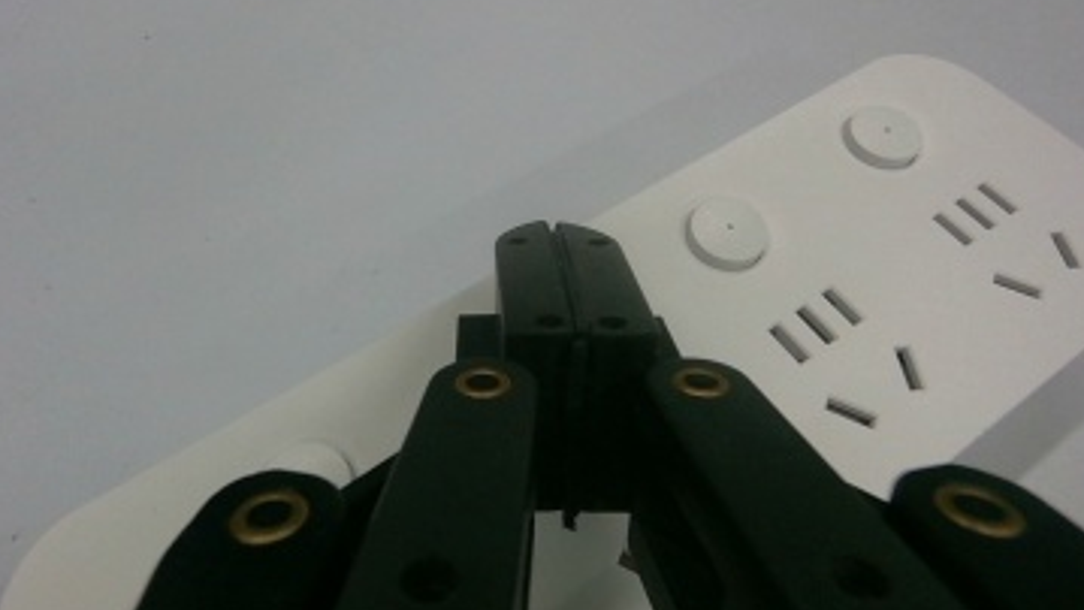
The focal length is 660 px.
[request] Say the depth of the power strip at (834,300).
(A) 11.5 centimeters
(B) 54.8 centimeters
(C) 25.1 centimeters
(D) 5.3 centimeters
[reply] (A) 11.5 centimeters
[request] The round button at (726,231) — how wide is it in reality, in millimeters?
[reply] 14 millimeters
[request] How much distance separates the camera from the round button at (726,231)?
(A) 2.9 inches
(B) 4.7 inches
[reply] (B) 4.7 inches
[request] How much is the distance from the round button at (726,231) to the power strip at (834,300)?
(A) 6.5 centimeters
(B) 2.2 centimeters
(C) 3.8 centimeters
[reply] (B) 2.2 centimeters
